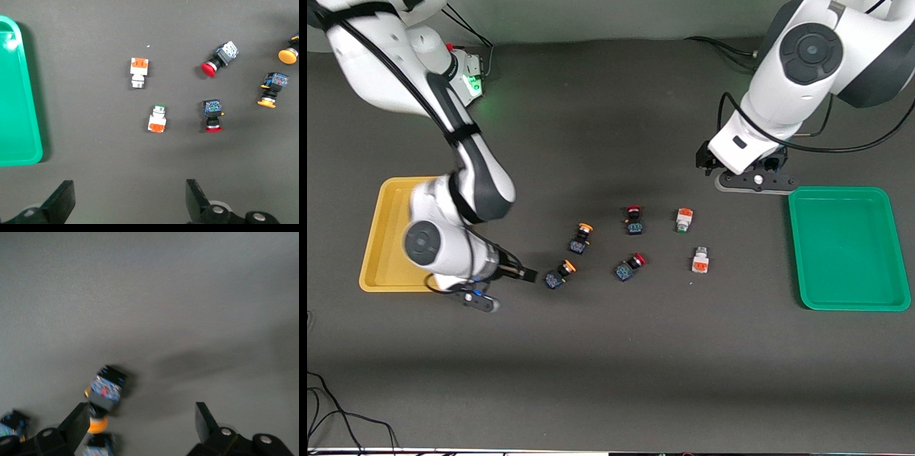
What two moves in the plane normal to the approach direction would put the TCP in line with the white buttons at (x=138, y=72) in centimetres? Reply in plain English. The horizontal and vertical correction to target the white buttons at (x=138, y=72) is 0.2 cm to the right and 14.3 cm up.
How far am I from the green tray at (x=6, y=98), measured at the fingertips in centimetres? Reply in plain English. The gap between the jaw tips and the green tray at (x=6, y=98) is about 43.6 cm.
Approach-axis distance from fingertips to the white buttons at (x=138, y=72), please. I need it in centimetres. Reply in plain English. The gripper's remaining advance to be level with the white buttons at (x=138, y=72) is 26.4 cm.
